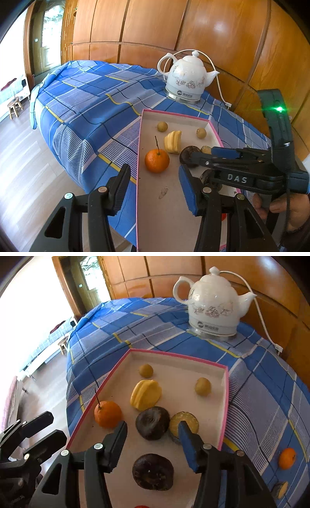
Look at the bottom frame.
- Do you know how wide the yellow fruit at <146, 394> is? In mm, please.
= 40
- Depth estimate for the yellow fruit at <146, 394>, please. In mm, please.
= 165
- In terms of distance to the camera, which is greater: the pink-rimmed tray at <225, 391> or the white kettle at <211, 306>?
= white kettle
- Can you estimate how far the yellow fruit at <146, 394> is from the pink-rimmed tray at <225, 391>? In mm, please.
= 113
